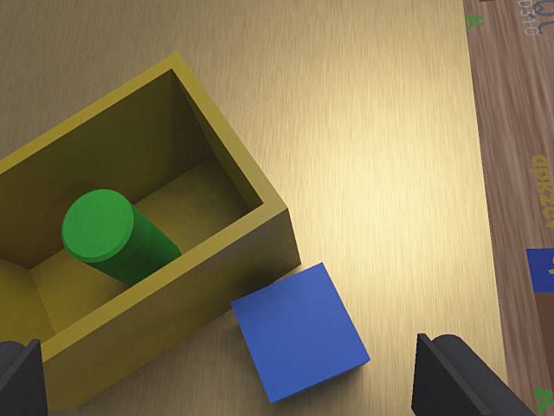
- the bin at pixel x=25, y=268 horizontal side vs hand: left
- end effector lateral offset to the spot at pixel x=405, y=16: right: 9.3 cm
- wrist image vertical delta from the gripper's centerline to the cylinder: up: 2.4 cm
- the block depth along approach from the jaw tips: 4.1 cm
